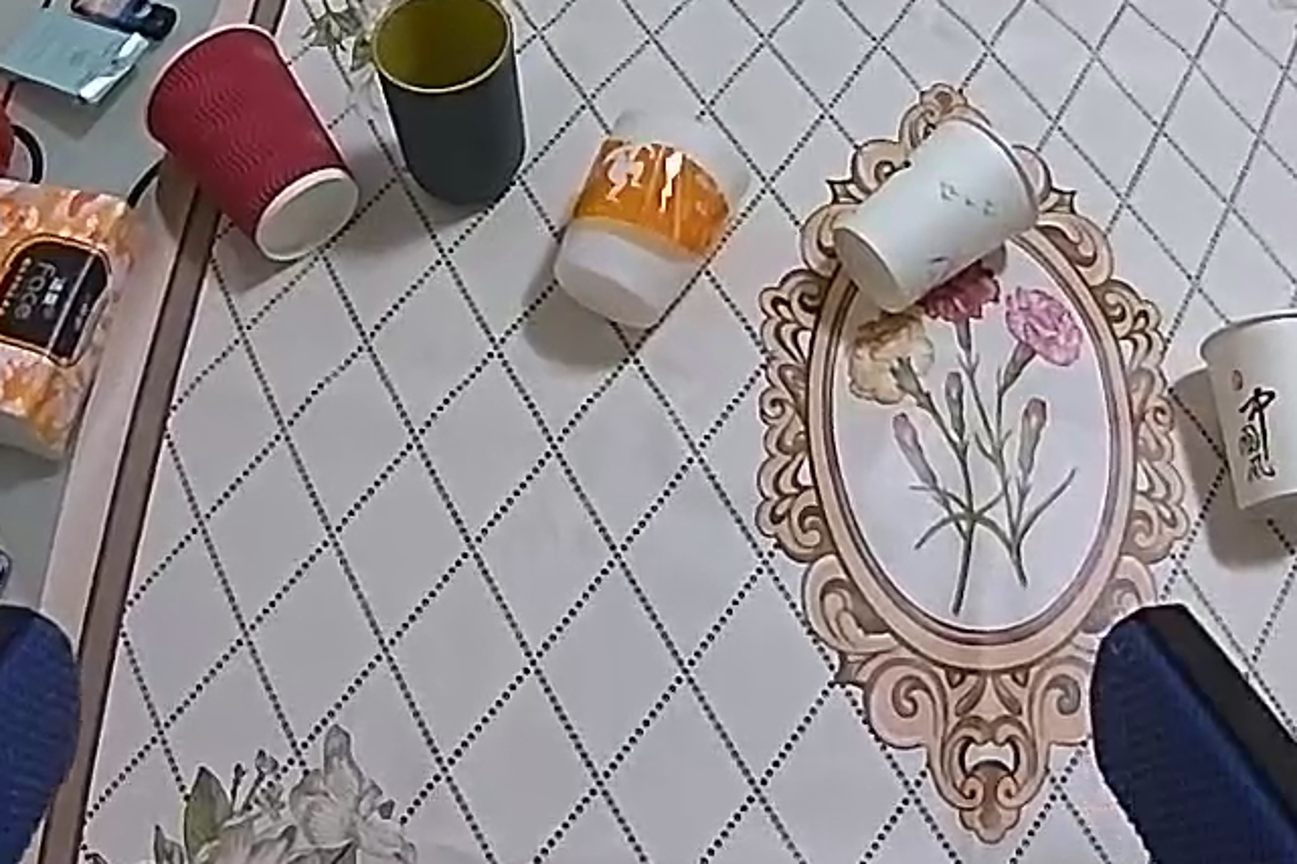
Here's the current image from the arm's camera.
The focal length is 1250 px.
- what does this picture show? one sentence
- A gripper's view of a patterned tabletop with a handful of assorted cups on it, some of them tipped over.
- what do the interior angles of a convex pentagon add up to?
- They add up to 540 degrees.
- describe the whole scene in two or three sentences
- Several cups are scattered over a pale tablecloth printed with a dotted diamond lattice and flowers, some upright and some lying on their sides. An orange patterned package and a few other items sit off to the left. Two dark blue gripper fingers reach in at the lower left and lower right.
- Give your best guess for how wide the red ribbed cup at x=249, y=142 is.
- 0.072 m.
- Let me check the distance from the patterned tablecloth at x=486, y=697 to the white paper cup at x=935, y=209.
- 0.305 m.
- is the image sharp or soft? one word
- Soft
